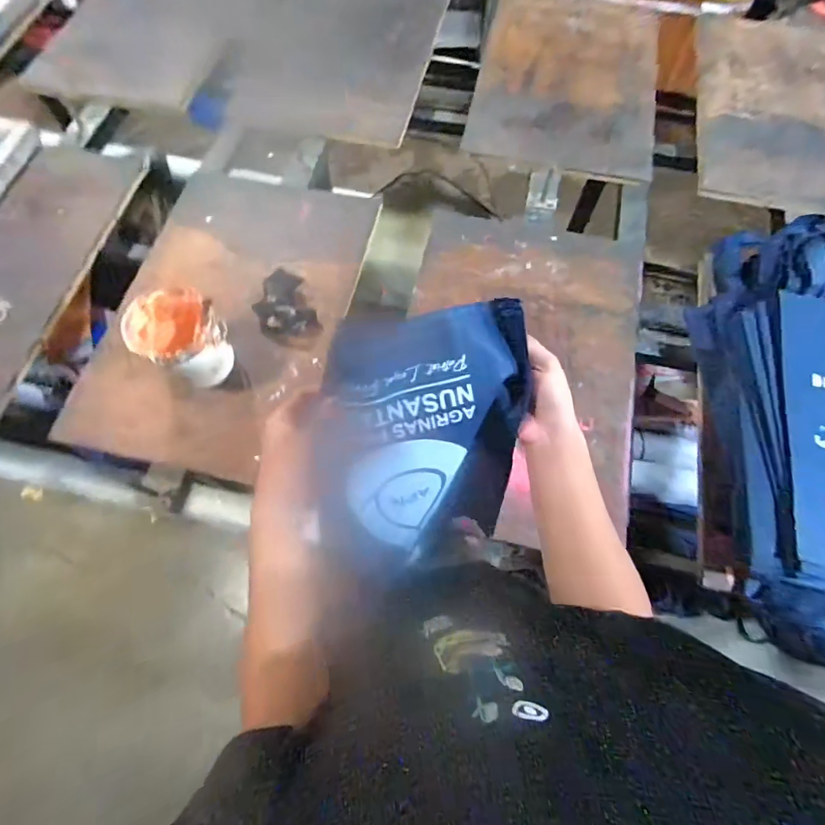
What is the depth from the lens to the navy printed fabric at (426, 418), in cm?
43.9
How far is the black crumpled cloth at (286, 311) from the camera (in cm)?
80.9
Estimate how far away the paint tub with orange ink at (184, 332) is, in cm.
71.8
